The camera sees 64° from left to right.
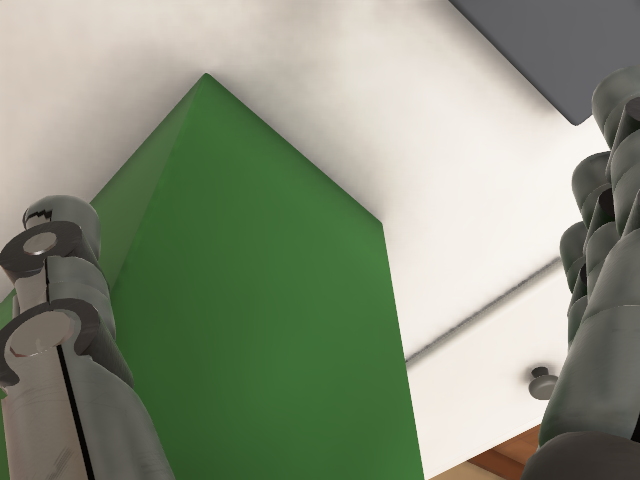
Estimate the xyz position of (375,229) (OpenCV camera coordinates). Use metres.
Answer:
(0.031, -0.006, 0.287)

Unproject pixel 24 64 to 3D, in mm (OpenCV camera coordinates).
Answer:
(-139, -82, 240)

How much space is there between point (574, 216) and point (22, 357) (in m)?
0.297

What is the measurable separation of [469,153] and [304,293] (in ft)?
0.437

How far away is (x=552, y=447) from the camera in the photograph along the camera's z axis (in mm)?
46

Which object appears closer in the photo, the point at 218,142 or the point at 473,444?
the point at 218,142

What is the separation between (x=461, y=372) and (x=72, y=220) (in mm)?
325

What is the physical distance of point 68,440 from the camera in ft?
0.220

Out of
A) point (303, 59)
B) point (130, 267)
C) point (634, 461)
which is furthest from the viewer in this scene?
point (303, 59)

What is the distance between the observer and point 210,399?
0.438 ft

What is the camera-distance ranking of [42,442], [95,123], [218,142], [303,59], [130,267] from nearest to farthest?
[42,442]
[130,267]
[218,142]
[303,59]
[95,123]

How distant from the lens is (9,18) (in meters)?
0.227

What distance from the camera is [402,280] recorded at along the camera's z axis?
333 mm

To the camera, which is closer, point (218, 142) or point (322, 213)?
point (218, 142)

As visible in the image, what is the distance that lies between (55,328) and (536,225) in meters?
0.281

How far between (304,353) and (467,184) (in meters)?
0.158

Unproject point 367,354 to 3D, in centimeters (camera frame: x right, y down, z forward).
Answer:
(1.9, 4.6, 20.4)

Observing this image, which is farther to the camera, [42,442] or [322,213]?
[322,213]

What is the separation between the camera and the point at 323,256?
0.734 feet

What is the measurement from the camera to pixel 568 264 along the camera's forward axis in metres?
0.122

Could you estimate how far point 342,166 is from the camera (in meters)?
0.277

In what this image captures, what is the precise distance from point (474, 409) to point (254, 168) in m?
0.293

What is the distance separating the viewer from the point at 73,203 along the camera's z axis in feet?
0.389
